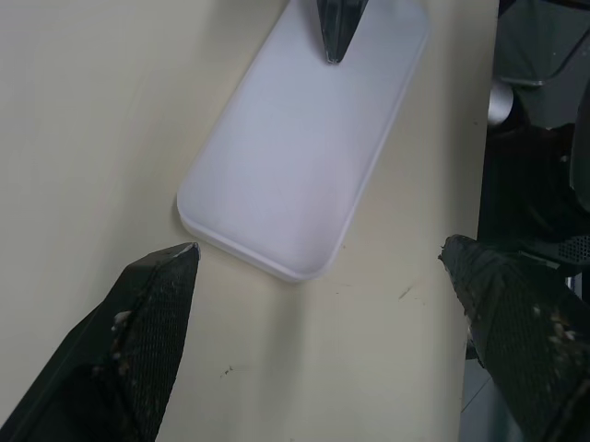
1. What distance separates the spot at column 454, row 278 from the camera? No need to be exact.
It's roughly 10 cm from the lens.
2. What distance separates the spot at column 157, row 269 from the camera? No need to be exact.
It's roughly 8 cm from the lens.
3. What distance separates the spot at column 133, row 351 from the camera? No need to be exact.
It's roughly 6 cm from the lens.
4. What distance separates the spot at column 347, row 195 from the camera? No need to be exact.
It's roughly 23 cm from the lens.
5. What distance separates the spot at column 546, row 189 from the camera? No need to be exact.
It's roughly 32 cm from the lens.
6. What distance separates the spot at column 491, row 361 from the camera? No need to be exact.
It's roughly 8 cm from the lens.
